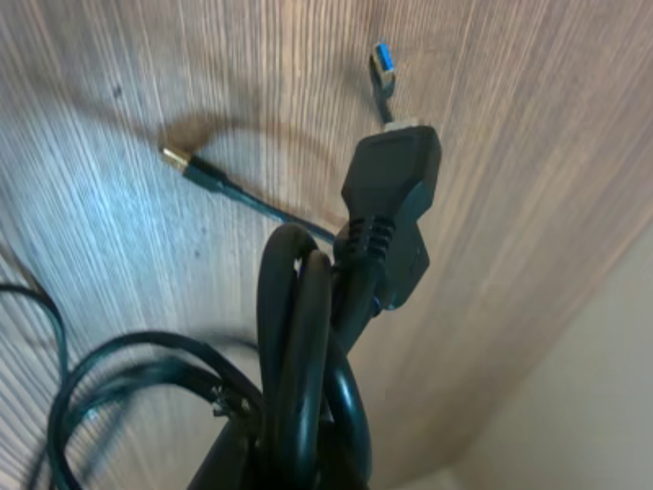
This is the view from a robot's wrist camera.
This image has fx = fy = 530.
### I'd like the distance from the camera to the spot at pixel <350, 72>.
Approximately 25.6 cm

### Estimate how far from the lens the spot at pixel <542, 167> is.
Approximately 38.3 cm

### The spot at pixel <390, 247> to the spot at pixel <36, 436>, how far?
Approximately 37.0 cm

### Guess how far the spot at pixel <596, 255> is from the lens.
Approximately 53.4 cm

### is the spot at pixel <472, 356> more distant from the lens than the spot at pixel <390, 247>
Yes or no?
Yes

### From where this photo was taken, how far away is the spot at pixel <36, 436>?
Approximately 37.9 cm

